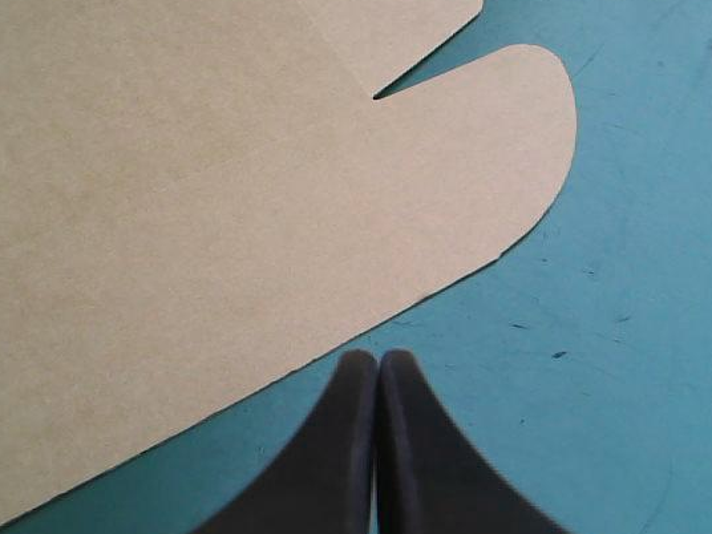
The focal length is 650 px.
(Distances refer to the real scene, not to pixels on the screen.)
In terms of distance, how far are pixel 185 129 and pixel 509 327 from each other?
0.17 metres

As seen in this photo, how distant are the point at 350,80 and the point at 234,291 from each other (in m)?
0.12

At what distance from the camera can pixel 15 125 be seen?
11.74 inches

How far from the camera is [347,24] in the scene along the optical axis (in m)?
0.34

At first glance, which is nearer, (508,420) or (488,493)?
(488,493)

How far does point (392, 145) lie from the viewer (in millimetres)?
304

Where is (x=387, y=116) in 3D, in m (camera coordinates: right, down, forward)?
(0.015, -0.073, 0.312)

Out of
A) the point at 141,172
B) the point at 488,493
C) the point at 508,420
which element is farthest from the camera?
the point at 141,172

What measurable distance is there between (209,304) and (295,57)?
5.48 inches

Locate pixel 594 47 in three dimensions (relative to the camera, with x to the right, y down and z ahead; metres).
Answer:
(0.126, -0.117, 0.341)

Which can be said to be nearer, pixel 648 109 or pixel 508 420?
pixel 508 420

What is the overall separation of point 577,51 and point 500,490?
313mm

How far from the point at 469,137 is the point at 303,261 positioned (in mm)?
102

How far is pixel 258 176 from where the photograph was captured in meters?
0.29

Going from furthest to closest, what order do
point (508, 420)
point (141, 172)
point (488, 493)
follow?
1. point (141, 172)
2. point (508, 420)
3. point (488, 493)

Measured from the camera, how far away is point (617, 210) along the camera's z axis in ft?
0.96

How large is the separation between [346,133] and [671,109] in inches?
6.46

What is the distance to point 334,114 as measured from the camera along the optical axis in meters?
0.31

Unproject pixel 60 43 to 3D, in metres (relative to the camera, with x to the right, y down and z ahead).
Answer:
(-0.146, -0.111, 0.323)

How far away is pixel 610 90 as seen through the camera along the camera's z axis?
0.33m

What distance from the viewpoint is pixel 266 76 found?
1.051 ft

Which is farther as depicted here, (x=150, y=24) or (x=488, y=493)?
(x=150, y=24)

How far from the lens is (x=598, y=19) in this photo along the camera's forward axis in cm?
35.2
